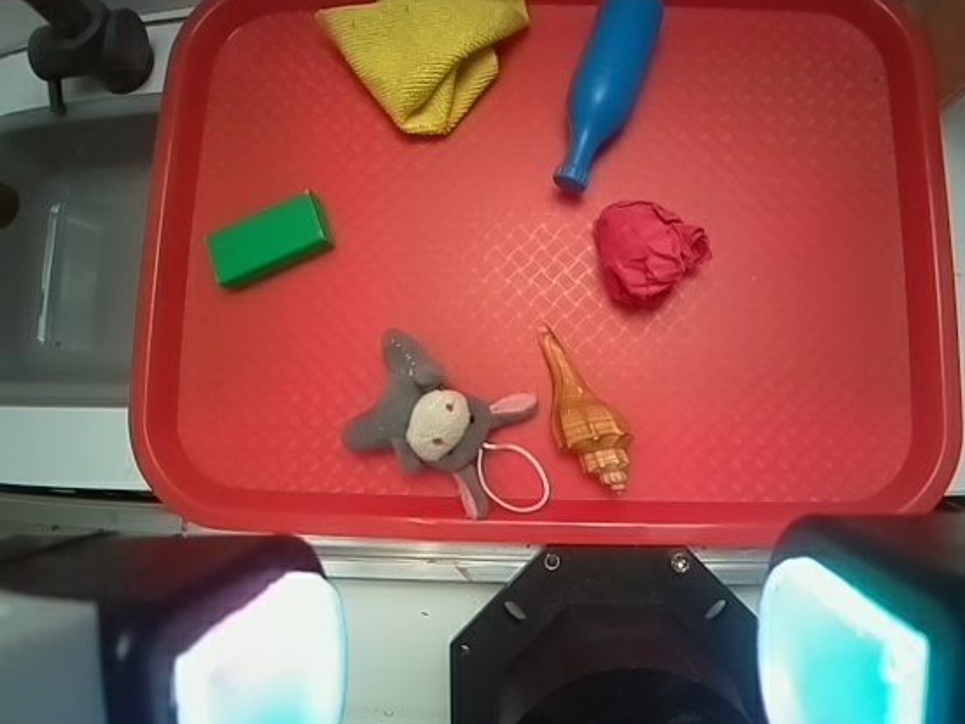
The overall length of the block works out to 0.067 metres.
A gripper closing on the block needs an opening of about 0.032 metres.
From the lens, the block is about 0.298 metres away.
